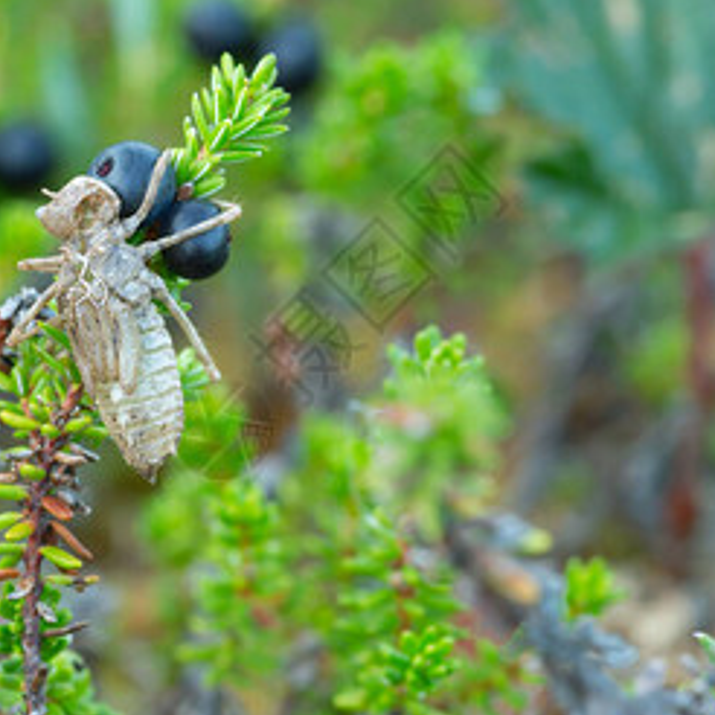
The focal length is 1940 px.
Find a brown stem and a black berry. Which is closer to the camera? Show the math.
Brown stem: at (696, 393), depth ≈ 23.3 cm
Black berry: at (135, 178), depth ≈ 13.6 cm
Depths: 13.6 < 23.3
Closer: black berry
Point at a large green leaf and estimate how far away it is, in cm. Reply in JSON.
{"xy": [699, 71], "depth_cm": 24.6}
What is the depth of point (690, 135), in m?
0.242
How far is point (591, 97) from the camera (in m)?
0.243
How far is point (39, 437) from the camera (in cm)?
13.5
